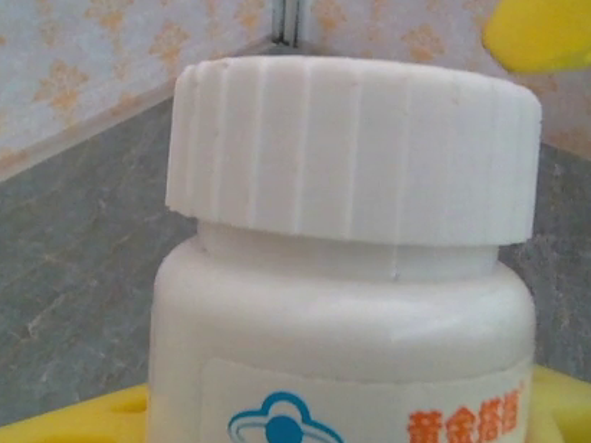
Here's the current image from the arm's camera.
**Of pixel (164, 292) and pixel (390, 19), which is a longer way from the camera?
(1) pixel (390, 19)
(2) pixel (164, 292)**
(1) pixel (390, 19)

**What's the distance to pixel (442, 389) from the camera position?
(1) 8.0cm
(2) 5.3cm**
(2) 5.3cm

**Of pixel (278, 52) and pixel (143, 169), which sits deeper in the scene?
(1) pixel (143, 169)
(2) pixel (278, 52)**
(2) pixel (278, 52)

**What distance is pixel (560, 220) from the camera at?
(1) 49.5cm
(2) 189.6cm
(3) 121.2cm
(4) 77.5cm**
(1) 49.5cm

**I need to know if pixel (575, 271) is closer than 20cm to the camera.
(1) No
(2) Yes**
(1) No

